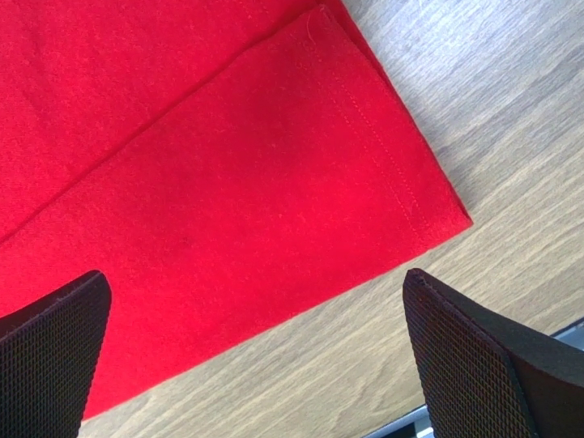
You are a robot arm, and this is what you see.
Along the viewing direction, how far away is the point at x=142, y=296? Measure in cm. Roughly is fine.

26

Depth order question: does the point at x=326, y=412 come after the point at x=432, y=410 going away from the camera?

yes

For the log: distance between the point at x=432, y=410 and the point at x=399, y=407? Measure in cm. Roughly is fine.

20

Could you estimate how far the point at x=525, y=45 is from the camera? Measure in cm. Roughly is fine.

20

